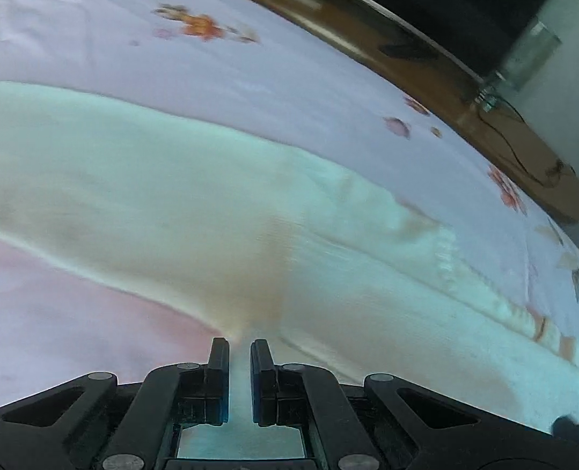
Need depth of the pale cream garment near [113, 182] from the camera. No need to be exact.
Approximately 8 in

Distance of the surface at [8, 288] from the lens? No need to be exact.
Approximately 6 in

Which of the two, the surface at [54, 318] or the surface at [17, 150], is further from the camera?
The surface at [17, 150]

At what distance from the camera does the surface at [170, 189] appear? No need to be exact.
Approximately 9 in

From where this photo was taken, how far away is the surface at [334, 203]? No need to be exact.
Approximately 10 in

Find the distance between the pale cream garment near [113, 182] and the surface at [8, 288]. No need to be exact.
Approximately 3 in

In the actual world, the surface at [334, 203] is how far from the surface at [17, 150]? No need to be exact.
Approximately 8 in

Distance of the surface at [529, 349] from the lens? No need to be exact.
Approximately 11 in

